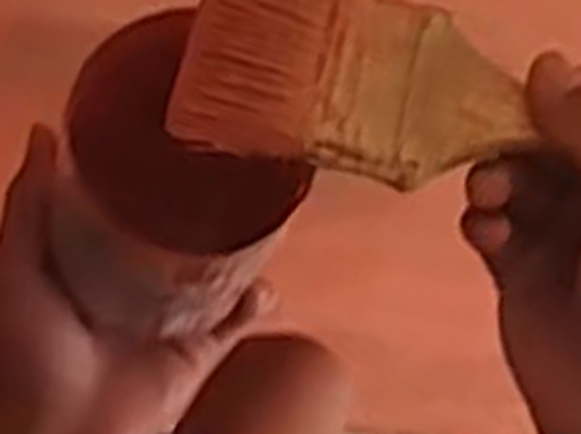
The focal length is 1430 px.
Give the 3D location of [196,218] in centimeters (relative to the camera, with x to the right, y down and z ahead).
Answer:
(-3.6, 0.0, 55.2)

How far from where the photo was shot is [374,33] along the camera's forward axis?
1.480 ft

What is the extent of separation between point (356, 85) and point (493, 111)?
43 millimetres

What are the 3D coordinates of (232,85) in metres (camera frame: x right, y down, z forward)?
(-0.018, -0.040, 0.431)

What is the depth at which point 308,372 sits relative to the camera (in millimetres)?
986

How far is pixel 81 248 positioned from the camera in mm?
563

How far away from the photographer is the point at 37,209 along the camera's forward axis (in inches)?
21.67

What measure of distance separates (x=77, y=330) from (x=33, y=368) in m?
0.022

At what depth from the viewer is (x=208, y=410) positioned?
0.975 metres

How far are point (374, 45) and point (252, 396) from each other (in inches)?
22.06

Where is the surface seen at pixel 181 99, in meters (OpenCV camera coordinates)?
(-0.033, -0.036, 0.436)

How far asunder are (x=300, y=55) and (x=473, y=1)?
53.3 centimetres

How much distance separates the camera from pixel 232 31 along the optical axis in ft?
1.451

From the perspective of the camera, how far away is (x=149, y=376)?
57.6 centimetres

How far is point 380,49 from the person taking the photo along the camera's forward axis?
1.472 ft

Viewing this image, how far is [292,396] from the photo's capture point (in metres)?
0.980
